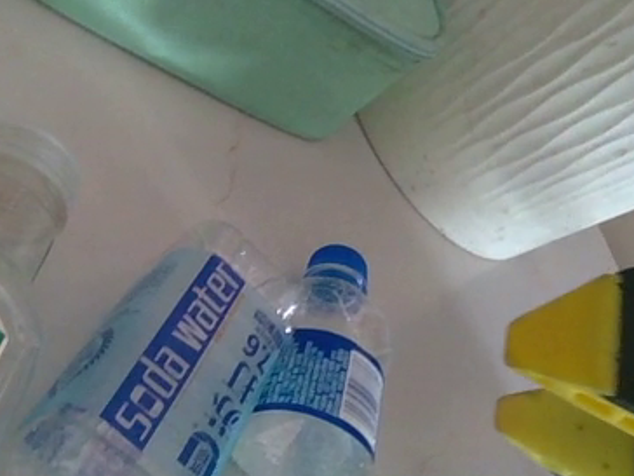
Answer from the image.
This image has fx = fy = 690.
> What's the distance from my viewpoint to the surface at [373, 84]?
377 mm
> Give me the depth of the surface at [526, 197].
436 mm
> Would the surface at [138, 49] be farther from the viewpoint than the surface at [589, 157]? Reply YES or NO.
NO
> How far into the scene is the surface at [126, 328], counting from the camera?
209 mm
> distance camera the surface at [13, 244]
200 mm
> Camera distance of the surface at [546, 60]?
379 mm
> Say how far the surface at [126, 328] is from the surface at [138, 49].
176 mm
